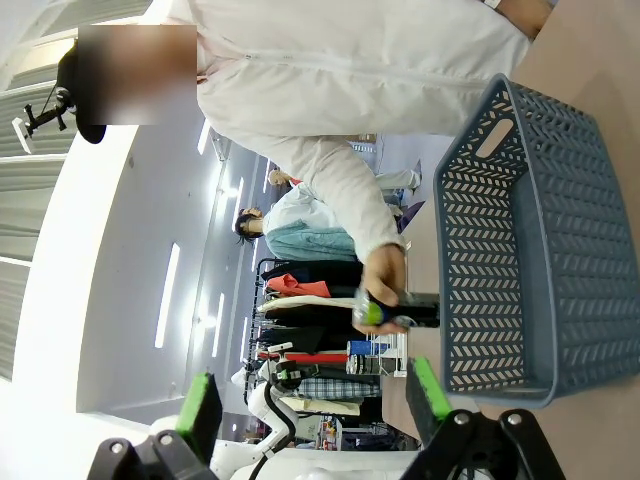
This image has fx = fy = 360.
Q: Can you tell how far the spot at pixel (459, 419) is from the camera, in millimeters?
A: Roughly 95 millimeters.
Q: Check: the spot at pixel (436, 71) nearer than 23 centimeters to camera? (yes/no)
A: No.
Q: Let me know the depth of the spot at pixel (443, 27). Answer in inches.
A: Its depth is about 19.2 inches.
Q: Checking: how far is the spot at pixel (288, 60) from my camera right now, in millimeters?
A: Around 542 millimeters.
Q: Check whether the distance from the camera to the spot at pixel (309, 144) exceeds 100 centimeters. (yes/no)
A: No.
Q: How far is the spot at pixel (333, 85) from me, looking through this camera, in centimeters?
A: Close to 56.1 centimeters.
